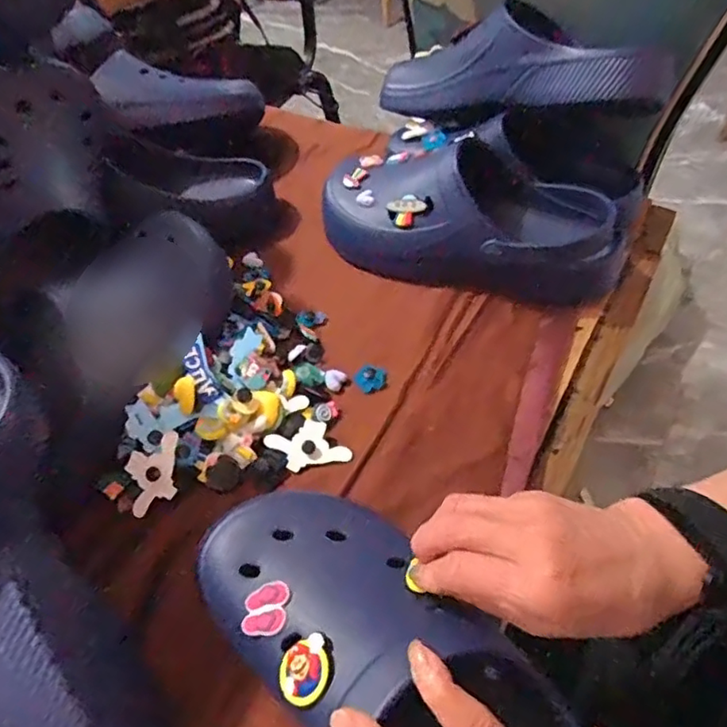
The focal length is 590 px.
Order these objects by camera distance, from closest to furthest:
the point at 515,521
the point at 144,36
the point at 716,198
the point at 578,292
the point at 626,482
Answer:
the point at 515,521 → the point at 578,292 → the point at 144,36 → the point at 626,482 → the point at 716,198

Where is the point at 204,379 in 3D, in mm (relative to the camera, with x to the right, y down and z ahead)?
(-121, 12, 453)

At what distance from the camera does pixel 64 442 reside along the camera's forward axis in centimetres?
43.7

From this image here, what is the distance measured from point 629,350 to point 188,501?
95.9 cm

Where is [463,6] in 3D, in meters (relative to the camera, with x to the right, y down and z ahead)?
(0.110, -0.390, 0.648)

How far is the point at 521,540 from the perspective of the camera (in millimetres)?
281

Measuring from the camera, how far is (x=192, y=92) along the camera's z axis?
0.647 m

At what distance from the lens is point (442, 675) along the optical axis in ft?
0.889

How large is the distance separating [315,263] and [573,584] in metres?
0.417

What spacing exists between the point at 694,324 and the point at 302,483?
1.143 metres

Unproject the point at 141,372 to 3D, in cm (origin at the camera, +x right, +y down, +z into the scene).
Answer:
(-18.2, 0.7, 48.8)

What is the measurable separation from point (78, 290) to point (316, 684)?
35.3 cm

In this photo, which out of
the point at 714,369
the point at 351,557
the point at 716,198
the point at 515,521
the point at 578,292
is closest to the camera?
the point at 515,521

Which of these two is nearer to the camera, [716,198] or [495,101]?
[495,101]

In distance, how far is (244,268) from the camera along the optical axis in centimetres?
58.9

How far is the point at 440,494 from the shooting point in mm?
431

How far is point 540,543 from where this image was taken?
275 mm

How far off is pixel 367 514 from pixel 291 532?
54 millimetres

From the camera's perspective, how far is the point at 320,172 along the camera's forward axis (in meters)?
0.753

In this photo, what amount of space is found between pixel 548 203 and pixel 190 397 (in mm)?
355

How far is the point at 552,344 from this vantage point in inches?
19.74

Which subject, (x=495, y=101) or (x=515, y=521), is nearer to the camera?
(x=515, y=521)

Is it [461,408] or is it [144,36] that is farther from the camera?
[144,36]
